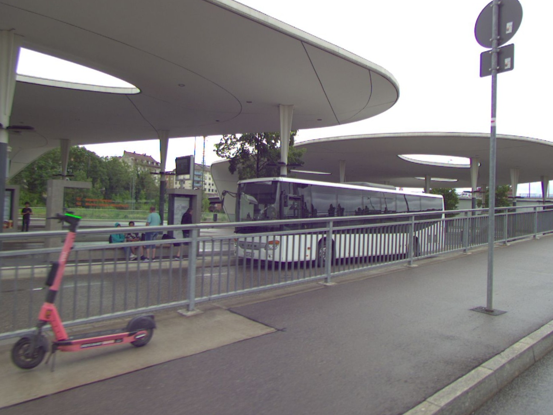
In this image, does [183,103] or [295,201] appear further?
[183,103]

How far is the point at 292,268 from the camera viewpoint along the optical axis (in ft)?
47.9

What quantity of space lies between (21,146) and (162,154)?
19.0 metres

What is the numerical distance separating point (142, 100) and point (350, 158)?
22.6 metres

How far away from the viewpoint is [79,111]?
74.1 feet

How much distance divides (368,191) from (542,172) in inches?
1489

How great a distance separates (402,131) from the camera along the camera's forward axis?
30.4 m

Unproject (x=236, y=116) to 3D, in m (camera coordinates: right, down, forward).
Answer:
(-2.18, -4.74, 22.71)

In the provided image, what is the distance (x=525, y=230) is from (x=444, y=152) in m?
22.1

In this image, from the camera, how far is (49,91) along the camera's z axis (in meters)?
20.4

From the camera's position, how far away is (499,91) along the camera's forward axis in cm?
523

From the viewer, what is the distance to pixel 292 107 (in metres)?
19.7

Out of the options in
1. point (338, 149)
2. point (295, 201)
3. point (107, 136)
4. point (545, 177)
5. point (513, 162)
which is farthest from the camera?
point (545, 177)

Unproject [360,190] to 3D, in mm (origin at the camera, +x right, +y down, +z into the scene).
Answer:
(3376, -683, 17236)

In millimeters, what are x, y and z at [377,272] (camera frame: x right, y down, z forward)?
(3259, 2011, 13932)

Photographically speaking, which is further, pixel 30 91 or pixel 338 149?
pixel 338 149

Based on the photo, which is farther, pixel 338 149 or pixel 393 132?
pixel 338 149

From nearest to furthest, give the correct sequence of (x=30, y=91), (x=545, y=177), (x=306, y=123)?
(x=30, y=91)
(x=306, y=123)
(x=545, y=177)

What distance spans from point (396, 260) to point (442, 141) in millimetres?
25691

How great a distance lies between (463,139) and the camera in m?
30.6

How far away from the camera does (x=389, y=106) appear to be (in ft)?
73.0

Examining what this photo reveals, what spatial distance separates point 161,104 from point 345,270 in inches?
525

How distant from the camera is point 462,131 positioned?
1171 inches
